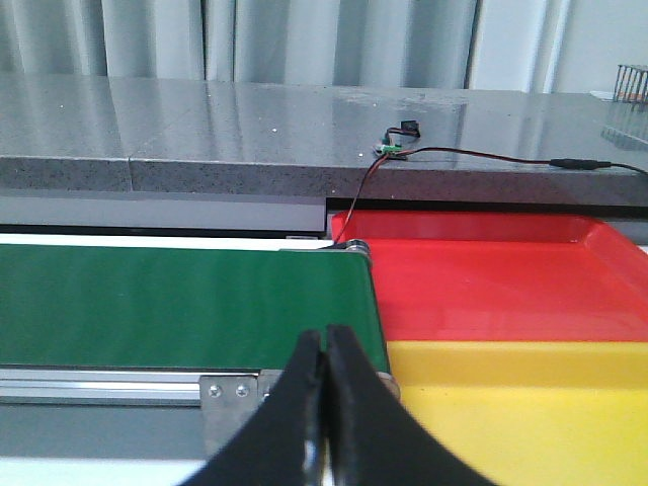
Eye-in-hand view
The remaining forward travel before the fingers are even with the red tray at (460, 275) is 383 mm.
For the fingertips to be even with the yellow tray at (543, 414), the arm must advance 189 mm.
To line the gripper up with the yellow tray at (543, 414), it should move 152 mm right and 173 mm down.
Compared with the fingertips, the red tray at (460, 275) sits off to the side by 142 mm right.
